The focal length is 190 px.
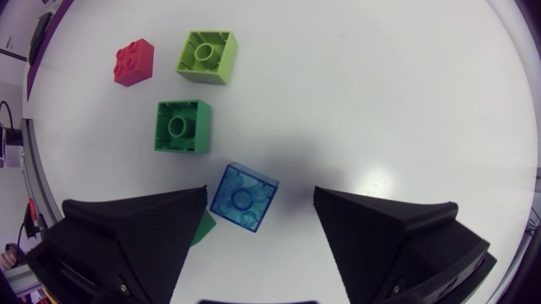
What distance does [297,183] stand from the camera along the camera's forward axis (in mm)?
120

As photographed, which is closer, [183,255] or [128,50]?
[183,255]

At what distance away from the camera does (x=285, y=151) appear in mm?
122

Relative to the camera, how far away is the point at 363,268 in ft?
0.180

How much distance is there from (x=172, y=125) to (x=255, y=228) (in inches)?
3.18

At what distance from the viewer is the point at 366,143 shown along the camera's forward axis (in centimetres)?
11.6

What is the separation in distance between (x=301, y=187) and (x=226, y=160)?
0.171ft

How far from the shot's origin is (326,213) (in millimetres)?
89

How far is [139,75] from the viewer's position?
12.8 cm

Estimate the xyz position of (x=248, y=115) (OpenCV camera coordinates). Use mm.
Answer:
(-9, -18, 125)

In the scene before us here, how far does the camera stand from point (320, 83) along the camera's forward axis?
12.1 centimetres

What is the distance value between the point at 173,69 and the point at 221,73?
5.4 cm

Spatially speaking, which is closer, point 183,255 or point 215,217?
point 183,255

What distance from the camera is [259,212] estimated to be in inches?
4.11

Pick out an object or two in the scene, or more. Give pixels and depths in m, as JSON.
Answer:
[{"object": "light green square brick", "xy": [207, 57], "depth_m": 0.108}, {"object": "translucent blue plastic brick", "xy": [243, 196], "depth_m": 0.106}, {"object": "small red table brick", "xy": [135, 62], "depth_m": 0.119}, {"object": "dark green square brick", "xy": [183, 127], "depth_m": 0.120}]

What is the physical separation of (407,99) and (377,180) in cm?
6.7

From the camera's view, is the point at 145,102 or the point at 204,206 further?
the point at 145,102

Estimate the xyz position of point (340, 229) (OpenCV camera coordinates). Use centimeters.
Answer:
(3.5, 3.9, 7.6)
